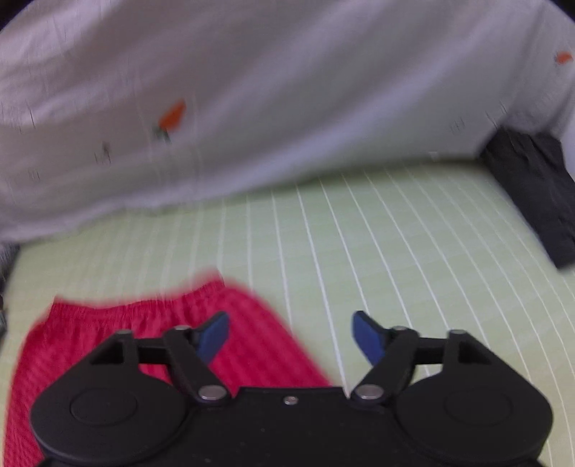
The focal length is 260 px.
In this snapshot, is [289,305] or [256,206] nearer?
[289,305]

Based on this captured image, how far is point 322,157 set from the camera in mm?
363

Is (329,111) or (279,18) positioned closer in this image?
(279,18)

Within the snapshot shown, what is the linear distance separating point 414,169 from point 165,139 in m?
0.391

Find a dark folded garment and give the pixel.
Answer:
(536, 194)

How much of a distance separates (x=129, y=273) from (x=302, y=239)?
24.2 cm

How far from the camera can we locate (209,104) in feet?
0.964

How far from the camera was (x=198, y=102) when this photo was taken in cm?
28.9

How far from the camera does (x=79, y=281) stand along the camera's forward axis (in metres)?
0.332

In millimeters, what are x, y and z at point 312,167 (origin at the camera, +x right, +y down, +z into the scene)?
(29, -119, 376)

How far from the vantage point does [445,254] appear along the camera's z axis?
28.6 cm

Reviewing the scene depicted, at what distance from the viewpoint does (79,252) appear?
15.05 inches

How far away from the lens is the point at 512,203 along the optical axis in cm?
33.1

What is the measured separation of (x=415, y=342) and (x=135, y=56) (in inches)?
14.60

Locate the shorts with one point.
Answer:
(142, 319)

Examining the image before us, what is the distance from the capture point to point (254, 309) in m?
0.259

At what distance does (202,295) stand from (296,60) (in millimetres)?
288

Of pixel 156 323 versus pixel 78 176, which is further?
pixel 78 176

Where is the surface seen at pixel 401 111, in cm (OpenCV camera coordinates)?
(15.0, -18.9, 31.3)
